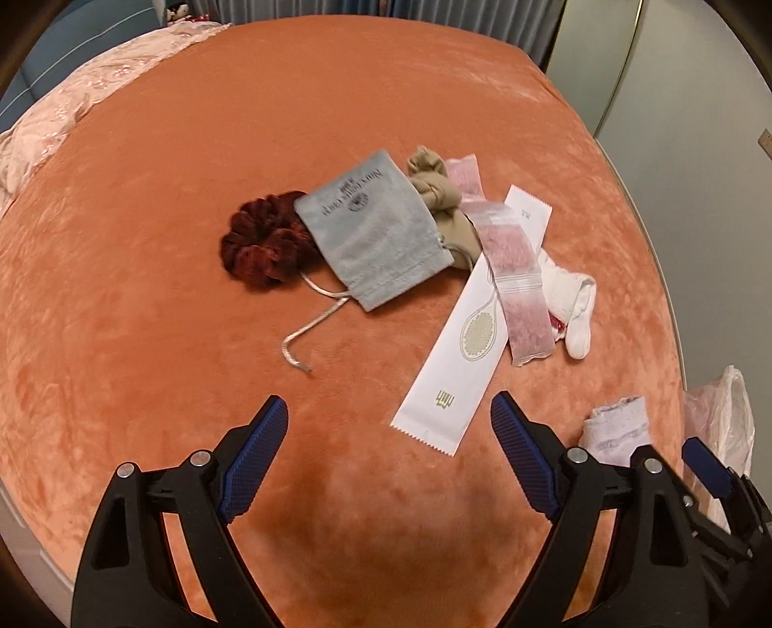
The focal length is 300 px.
distance the dark red scrunchie at (x=269, y=245) and the grey pouch at (x=371, y=225)
A rough figure will do. Tell me briefly.
About 7 cm, straight-line.
Exceeds 20 cm in width: the grey pouch? Write 1 for yes and 0 for no.
0
